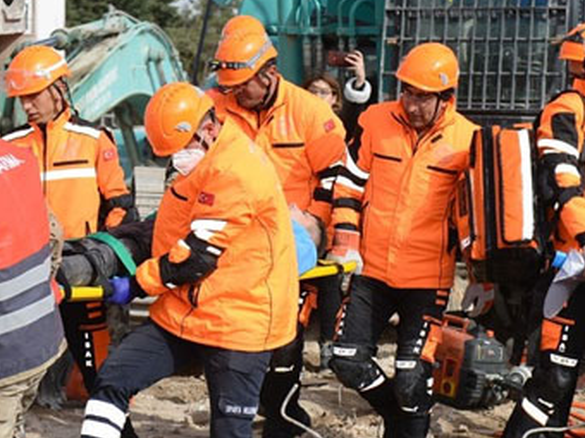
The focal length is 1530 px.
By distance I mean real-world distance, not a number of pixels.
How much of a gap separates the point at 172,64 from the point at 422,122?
828 centimetres

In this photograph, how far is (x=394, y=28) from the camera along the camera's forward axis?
31.8 ft

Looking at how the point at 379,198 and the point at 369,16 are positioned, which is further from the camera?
the point at 369,16

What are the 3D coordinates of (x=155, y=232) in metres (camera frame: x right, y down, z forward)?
(-0.53, 0.05, 5.88)

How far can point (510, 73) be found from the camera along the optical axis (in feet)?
30.8

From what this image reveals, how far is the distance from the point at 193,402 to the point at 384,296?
2.46m

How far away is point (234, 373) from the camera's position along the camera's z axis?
18.5ft

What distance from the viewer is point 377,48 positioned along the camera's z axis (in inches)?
410

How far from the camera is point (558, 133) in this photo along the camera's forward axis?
629 centimetres

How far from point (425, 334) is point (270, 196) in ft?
4.60

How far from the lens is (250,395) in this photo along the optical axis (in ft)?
18.6

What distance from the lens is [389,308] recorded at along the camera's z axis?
680 cm

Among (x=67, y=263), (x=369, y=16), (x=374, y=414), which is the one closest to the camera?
(x=67, y=263)

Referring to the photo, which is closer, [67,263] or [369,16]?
[67,263]

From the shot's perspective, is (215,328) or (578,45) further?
(578,45)

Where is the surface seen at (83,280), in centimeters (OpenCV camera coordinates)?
(-84, 25, 614)

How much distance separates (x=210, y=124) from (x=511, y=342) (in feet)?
10.8

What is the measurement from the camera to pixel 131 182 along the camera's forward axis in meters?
11.8

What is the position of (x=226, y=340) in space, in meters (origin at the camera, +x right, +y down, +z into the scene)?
(-0.24, 0.45, 5.59)

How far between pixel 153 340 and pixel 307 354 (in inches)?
164

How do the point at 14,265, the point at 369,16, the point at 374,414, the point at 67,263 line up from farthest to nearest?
the point at 369,16 → the point at 374,414 → the point at 67,263 → the point at 14,265

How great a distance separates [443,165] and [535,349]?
3.43 ft

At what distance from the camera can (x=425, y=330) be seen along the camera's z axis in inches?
263
